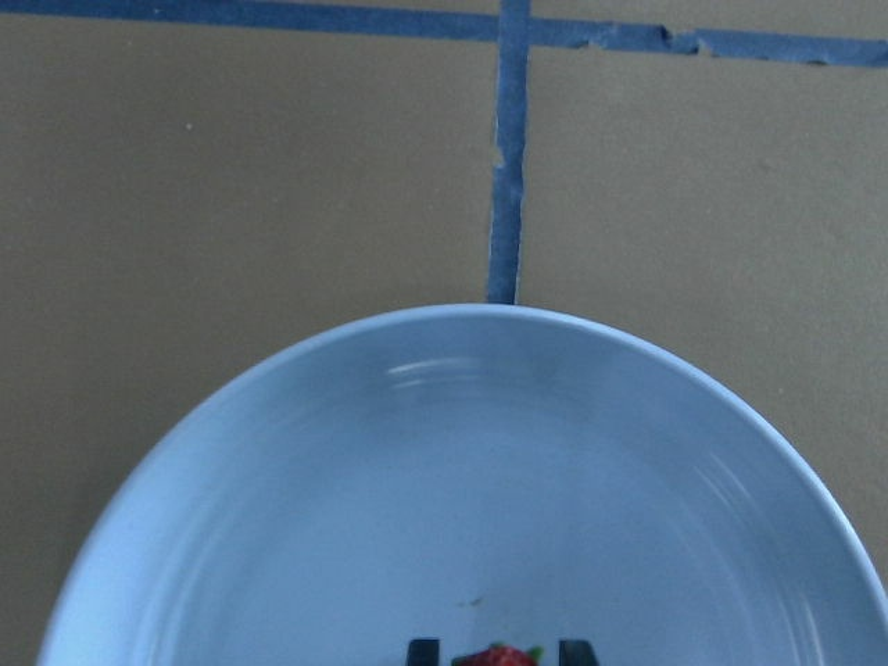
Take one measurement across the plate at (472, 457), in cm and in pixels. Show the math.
Real span ≈ 16.6 cm
Edge pixels: (124, 484), (823, 484)
Span in the image = 823 - 124 = 699 px
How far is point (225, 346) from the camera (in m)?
0.18
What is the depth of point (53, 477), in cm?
17.6
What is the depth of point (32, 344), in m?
0.18
